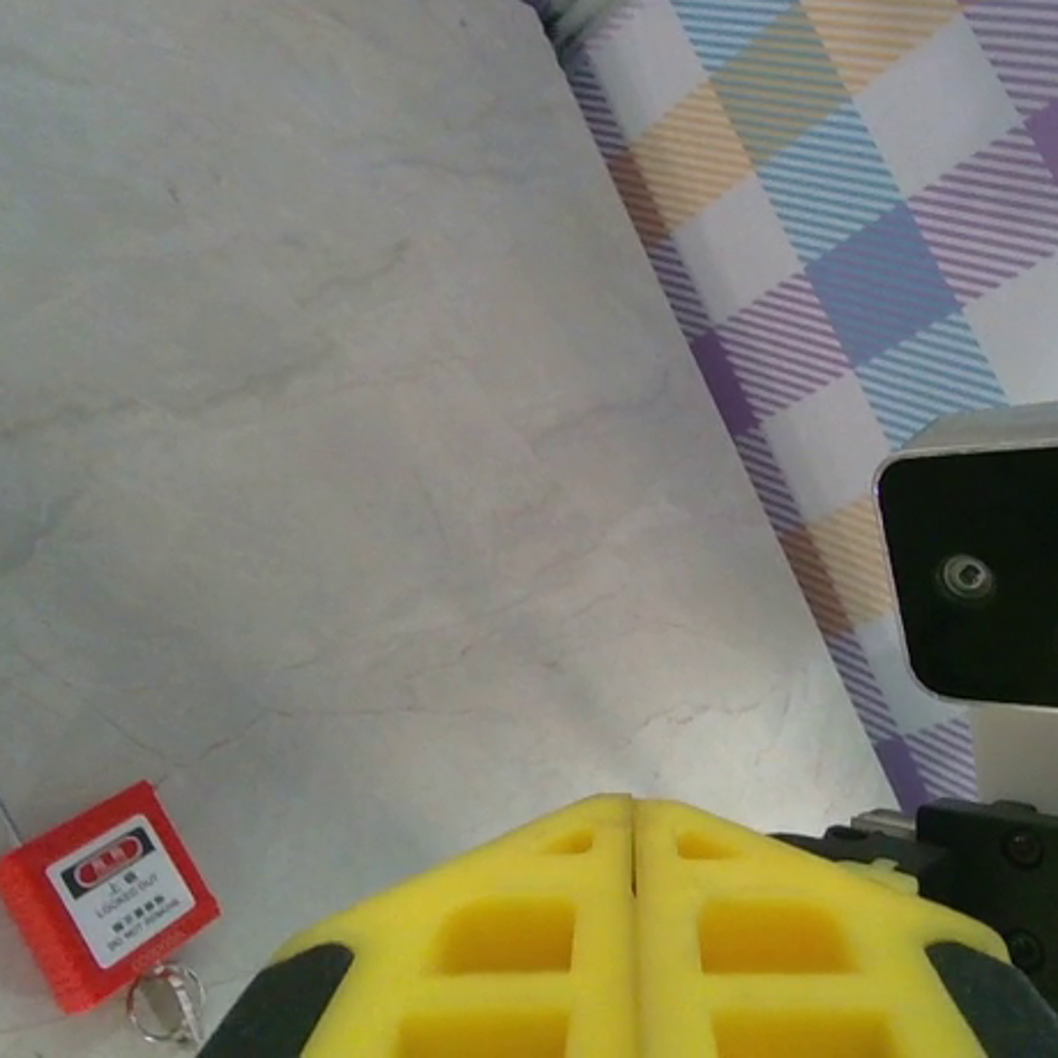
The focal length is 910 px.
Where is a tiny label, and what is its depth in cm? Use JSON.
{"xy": [123, 890], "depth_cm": 24.0}
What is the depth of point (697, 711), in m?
0.49
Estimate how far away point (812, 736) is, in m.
0.56
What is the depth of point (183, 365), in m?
0.34
